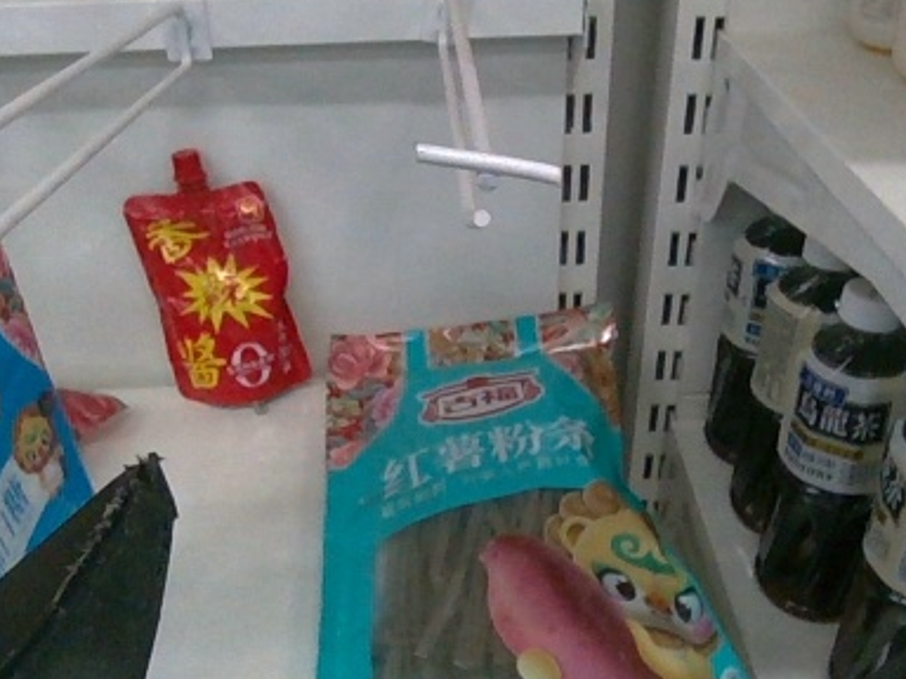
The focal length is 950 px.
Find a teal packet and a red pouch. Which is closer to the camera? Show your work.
Teal packet: at (529, 668), depth ≈ 41.3 cm
Red pouch: at (208, 241), depth ≈ 61.2 cm
Comparison: 41.3 < 61.2
Closer to the camera: teal packet
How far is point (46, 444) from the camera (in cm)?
42.8
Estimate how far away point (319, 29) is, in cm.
53.5
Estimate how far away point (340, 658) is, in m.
0.45
